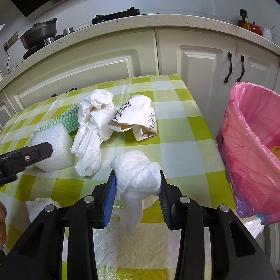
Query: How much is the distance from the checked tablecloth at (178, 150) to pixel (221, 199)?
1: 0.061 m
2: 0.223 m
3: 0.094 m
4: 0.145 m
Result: 3
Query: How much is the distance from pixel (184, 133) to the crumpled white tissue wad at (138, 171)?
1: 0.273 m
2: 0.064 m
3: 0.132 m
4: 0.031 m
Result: 3
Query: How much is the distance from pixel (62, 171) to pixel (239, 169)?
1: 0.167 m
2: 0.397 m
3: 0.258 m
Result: 3
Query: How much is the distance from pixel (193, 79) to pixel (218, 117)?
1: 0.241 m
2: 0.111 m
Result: 1
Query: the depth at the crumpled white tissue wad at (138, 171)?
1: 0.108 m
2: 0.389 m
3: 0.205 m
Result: 1
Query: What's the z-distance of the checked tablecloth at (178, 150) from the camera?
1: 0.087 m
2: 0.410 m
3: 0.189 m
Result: 3
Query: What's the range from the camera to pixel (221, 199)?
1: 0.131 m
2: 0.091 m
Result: 1
